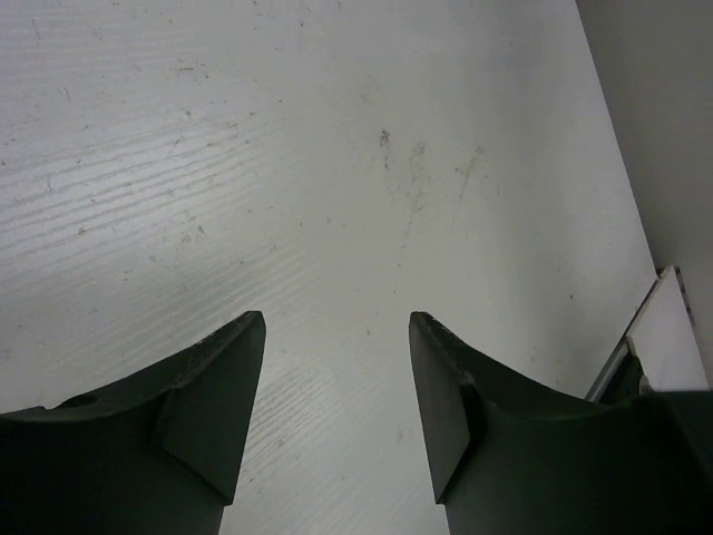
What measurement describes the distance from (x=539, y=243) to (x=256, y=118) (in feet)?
0.868

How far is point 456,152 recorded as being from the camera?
305 millimetres

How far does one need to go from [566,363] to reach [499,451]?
0.356 meters

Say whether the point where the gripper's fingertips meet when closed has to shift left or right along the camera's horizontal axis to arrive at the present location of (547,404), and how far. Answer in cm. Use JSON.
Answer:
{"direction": "right", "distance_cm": 3.6}

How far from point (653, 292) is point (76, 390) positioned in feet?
1.941

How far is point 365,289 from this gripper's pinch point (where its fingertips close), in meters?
0.090

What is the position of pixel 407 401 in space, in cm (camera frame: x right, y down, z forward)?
(3.4, 7.3, 24.8)

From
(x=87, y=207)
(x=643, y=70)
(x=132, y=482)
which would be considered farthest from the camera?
(x=643, y=70)

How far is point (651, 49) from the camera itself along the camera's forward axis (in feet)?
1.620

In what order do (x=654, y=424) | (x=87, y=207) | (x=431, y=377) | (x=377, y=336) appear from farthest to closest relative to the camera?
(x=377, y=336) > (x=87, y=207) > (x=431, y=377) > (x=654, y=424)

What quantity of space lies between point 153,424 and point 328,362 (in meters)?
0.150

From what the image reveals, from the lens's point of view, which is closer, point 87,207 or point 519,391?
point 519,391

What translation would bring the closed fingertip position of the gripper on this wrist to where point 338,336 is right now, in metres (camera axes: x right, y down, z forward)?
(0.000, 0.015, 0.072)

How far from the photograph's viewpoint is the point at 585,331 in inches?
15.77

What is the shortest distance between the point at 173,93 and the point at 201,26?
1.50 inches

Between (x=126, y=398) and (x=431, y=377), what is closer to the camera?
(x=126, y=398)

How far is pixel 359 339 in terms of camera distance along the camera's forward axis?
0.231 metres

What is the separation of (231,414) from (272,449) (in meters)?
0.092

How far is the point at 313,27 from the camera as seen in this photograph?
0.773 feet

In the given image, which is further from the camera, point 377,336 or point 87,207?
point 377,336

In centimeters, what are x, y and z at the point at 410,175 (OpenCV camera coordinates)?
(3.9, -6.1, 27.2)

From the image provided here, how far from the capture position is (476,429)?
73 millimetres

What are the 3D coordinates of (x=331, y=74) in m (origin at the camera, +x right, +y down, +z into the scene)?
(-0.009, -0.111, 0.240)

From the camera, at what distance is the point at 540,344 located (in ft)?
1.144

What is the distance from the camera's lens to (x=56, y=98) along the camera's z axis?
0.508 ft

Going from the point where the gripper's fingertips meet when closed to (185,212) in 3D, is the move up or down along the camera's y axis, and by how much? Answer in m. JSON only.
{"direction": "up", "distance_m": 0.042}

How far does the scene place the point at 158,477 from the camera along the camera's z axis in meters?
0.071
